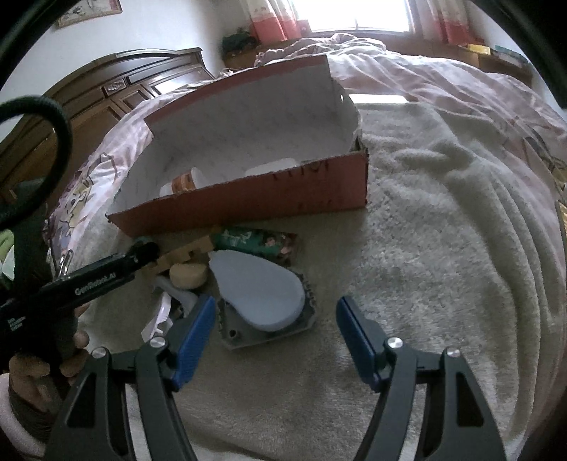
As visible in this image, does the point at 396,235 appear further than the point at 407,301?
Yes

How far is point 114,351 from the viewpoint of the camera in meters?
0.152

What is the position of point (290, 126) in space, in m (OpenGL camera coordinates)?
(0.021, 0.149, -0.253)

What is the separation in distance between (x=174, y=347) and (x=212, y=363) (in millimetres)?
72

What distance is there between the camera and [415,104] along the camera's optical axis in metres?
0.211

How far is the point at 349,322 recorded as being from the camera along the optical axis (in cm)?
9.2

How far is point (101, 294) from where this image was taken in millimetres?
112

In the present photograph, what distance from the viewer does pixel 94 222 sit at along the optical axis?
277 mm

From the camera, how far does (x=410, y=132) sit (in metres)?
0.193

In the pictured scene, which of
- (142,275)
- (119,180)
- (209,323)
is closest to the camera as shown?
(209,323)

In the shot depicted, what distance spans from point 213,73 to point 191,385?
228.3 cm

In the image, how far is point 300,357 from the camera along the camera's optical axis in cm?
11.7

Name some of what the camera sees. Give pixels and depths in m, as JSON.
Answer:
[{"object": "cream fleece blanket", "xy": [443, 231], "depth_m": 0.126}, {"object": "dark wooden headboard", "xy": [117, 89], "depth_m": 0.771}, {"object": "blue oval lid", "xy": [259, 287], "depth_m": 0.130}, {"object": "green packet", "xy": [255, 241], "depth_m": 0.160}, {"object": "box", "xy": [248, 209], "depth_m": 0.170}]

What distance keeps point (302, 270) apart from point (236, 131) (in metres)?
0.231

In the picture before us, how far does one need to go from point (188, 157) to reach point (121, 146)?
395 millimetres

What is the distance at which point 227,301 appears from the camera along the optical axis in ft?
0.431

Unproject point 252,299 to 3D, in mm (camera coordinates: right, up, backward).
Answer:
(-13, -34, -126)
